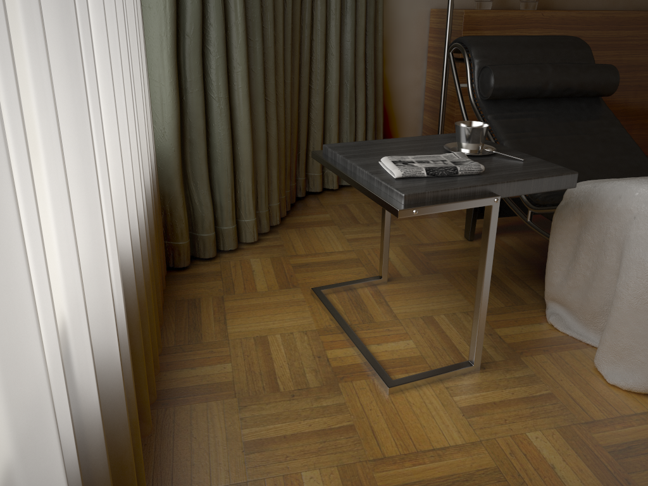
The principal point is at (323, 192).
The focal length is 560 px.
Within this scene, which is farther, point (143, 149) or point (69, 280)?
point (143, 149)

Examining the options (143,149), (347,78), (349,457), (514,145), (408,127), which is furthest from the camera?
(408,127)

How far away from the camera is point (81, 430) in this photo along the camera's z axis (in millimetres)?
659

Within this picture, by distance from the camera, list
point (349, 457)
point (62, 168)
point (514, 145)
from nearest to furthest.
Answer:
1. point (62, 168)
2. point (349, 457)
3. point (514, 145)

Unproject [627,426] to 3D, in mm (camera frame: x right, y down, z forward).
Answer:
(706, 543, 1300)

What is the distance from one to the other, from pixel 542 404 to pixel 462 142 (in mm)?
714

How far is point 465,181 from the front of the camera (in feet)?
4.44

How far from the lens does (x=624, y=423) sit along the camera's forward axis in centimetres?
131

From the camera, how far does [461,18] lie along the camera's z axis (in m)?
2.81

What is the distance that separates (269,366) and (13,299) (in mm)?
1186

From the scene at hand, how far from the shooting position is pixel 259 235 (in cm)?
234

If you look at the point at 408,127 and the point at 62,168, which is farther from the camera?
the point at 408,127

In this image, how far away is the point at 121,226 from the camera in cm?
105

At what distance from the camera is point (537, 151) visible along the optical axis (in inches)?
80.8

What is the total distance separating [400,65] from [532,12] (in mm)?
756

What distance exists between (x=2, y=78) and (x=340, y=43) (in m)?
2.37

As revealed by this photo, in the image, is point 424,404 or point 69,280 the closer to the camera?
point 69,280

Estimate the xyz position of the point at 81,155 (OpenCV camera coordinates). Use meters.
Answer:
(-0.29, -0.04, 0.67)

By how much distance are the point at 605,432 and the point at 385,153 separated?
872mm

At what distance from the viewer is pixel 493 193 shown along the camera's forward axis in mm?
1352

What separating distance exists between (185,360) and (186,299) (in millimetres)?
340

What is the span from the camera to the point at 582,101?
7.51ft

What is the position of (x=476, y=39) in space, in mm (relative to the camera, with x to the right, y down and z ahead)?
(630, -631, 2303)
